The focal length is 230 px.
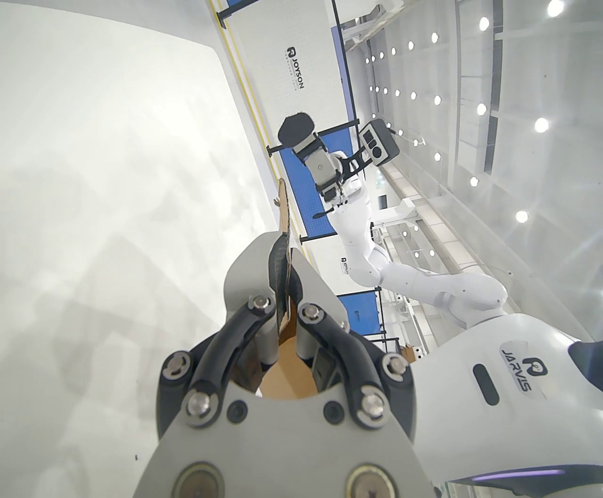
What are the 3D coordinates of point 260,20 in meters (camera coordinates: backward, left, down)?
(-2.197, 0.292, -2.408)

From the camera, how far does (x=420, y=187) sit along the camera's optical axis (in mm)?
6089

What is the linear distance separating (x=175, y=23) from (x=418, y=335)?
20.265 feet

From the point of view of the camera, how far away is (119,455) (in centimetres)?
16.6

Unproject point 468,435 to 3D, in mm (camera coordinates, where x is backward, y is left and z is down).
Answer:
(-341, -298, 302)

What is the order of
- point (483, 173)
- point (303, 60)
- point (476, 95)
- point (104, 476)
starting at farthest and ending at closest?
point (483, 173) → point (476, 95) → point (303, 60) → point (104, 476)

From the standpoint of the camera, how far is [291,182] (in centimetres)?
340.8

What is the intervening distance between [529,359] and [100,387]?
0.571 metres

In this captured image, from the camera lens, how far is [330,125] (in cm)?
271.0

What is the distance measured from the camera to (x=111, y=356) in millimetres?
181

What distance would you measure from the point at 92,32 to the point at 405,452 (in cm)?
38.7

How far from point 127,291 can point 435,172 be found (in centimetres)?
681.7

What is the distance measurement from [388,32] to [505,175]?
477.5 centimetres

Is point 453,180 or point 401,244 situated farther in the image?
point 401,244

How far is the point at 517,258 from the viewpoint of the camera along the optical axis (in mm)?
3811

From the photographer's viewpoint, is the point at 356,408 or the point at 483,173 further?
the point at 483,173

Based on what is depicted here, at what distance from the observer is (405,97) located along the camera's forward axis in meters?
5.620

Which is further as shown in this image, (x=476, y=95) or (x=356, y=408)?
(x=476, y=95)

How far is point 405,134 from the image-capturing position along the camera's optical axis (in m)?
6.042

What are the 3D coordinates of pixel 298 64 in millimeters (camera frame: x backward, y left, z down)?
(-2378, -110, -2057)

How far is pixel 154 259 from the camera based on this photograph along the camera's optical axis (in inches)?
9.69

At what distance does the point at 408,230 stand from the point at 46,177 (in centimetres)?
700.1

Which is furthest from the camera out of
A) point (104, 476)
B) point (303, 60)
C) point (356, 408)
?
point (303, 60)
